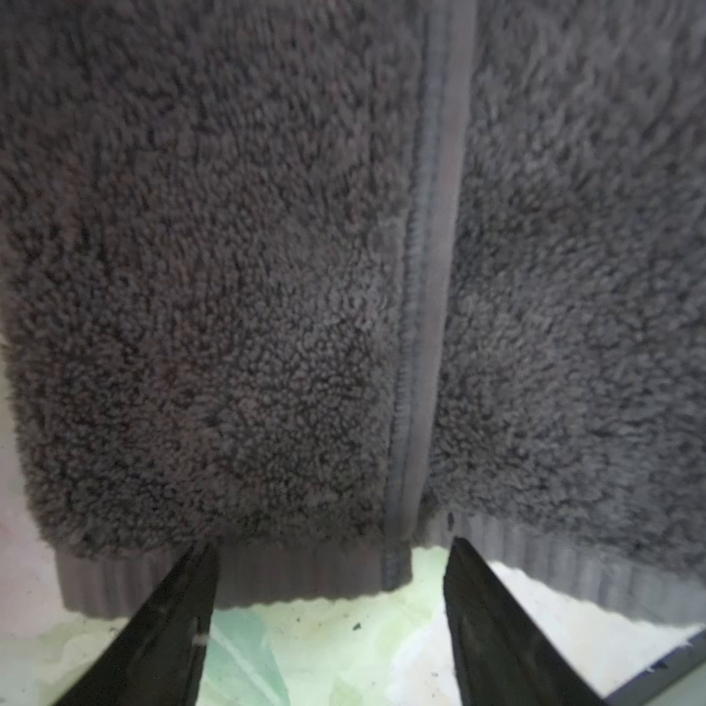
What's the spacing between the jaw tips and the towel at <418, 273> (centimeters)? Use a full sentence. The towel at <418, 273> sits 6.8 cm from the gripper's fingertips.
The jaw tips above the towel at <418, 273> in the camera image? No.
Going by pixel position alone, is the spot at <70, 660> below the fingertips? Yes.
